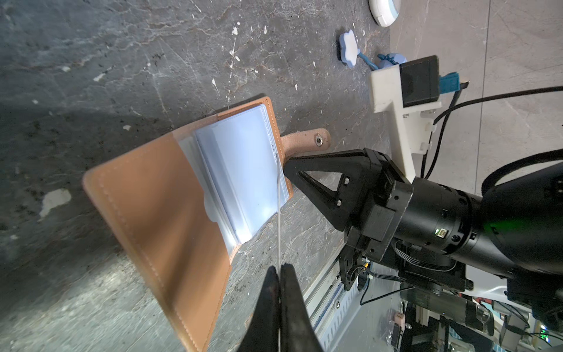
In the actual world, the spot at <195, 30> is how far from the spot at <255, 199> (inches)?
Somewhere around 5.1 inches.
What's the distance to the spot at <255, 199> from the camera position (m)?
I'd estimate 0.179 meters.
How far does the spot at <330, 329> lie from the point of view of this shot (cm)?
Approximately 30.9 centimeters.
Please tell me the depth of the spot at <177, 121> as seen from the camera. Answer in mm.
About 133 millimeters from the camera.
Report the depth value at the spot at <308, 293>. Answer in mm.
I'd estimate 264 millimeters.
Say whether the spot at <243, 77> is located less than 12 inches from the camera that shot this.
Yes
